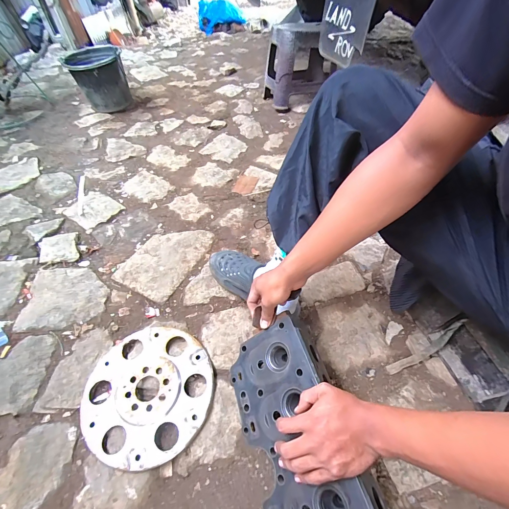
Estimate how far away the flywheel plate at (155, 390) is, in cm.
59.2
